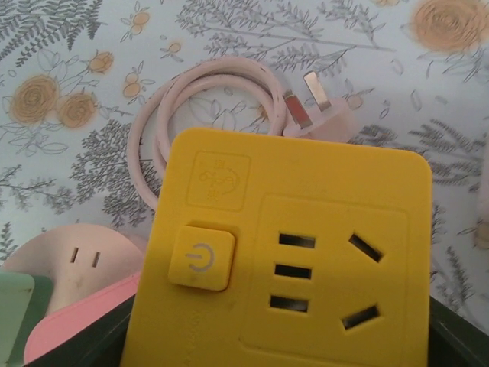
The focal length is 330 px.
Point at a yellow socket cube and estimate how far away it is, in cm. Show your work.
Position in the image: (285, 252)
Endpoints: (148, 247), (429, 252)
Apparent size = √((429 − 148)² + (252 − 247)²) = 281 px
Actual size ≈ 5.8 cm
Distance = focal length × actual size ÷ apparent size = 330 × 5.8 ÷ 281 = 6.8 cm
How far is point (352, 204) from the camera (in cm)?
6.9
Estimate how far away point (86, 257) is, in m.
0.163
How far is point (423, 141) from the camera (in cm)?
18.1
